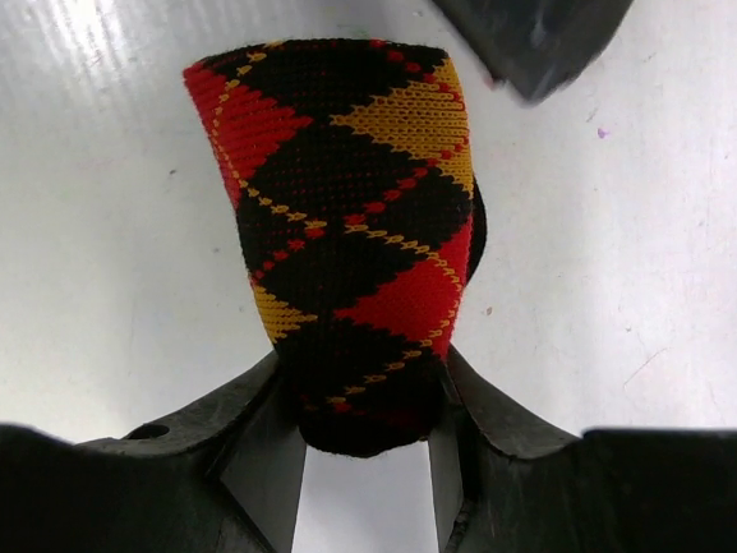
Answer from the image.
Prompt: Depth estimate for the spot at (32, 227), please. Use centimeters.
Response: around 14.1cm

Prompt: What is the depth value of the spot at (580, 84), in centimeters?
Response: around 15.1cm

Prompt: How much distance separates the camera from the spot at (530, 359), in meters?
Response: around 0.178m

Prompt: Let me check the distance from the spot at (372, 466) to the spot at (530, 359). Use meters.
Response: around 0.069m

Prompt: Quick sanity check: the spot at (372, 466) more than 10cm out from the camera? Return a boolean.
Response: true

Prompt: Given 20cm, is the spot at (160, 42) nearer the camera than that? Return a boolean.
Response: true

